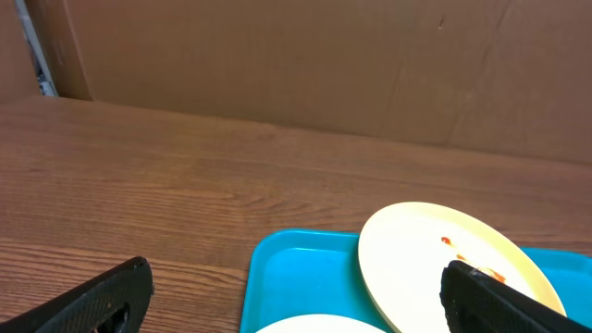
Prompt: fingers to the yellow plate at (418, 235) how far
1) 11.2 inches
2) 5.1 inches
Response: 1

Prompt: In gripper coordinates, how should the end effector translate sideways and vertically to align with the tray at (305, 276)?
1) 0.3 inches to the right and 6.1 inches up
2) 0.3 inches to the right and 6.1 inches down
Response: 2

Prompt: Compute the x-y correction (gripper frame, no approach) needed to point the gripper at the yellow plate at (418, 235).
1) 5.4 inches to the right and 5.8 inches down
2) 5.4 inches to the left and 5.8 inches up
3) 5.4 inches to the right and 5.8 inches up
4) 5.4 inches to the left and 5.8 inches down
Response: 1

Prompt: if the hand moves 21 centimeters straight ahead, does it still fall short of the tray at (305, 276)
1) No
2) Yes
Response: 1

